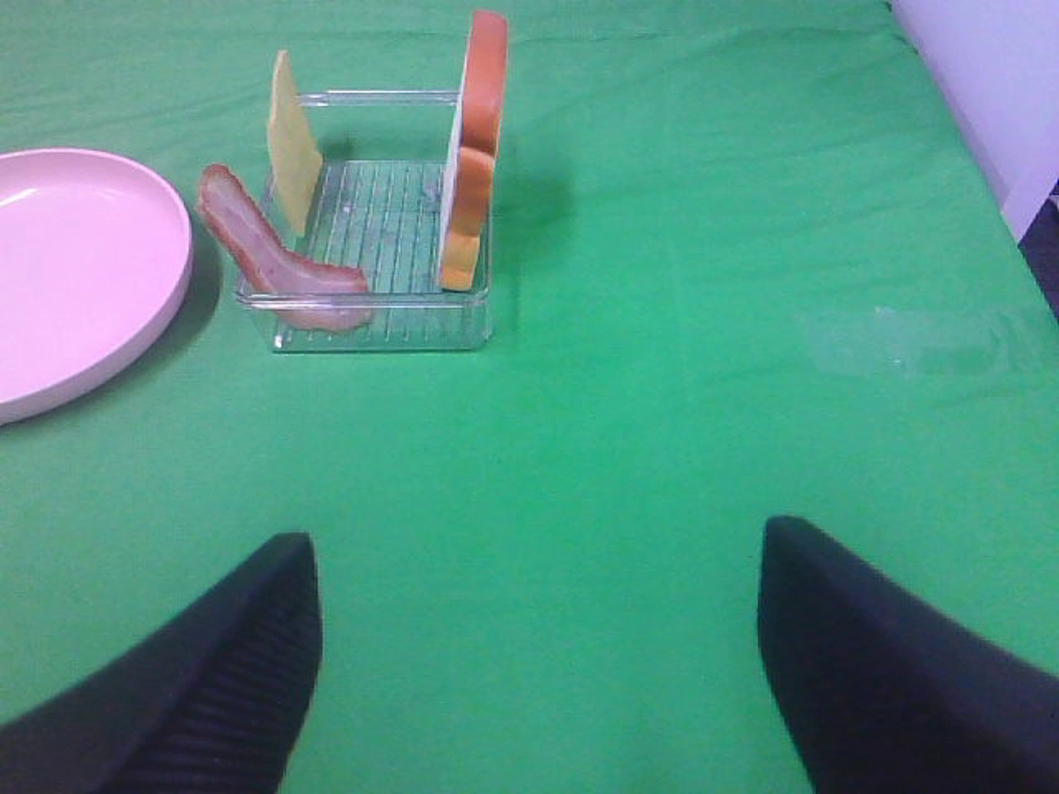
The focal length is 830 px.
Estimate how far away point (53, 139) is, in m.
0.586
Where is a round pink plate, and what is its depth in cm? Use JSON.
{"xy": [93, 227], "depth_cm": 51.8}
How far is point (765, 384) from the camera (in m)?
0.450
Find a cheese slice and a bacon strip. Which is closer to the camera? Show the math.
Cheese slice: at (295, 157), depth ≈ 51.8 cm
Bacon strip: at (277, 272), depth ≈ 44.8 cm
Comparison: 44.8 < 51.8
Answer: bacon strip
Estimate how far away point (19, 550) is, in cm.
38.7
